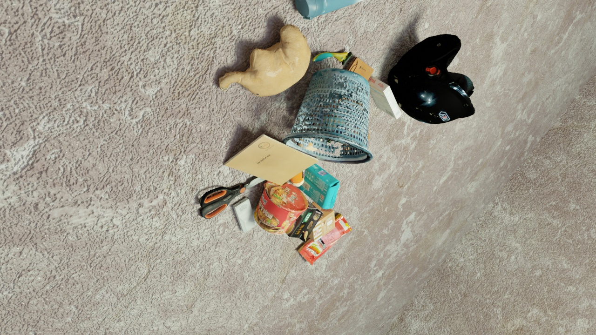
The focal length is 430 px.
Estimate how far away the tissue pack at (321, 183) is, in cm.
128.2
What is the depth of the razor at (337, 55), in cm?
109.2
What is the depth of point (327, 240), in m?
1.528
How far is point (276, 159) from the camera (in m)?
1.107
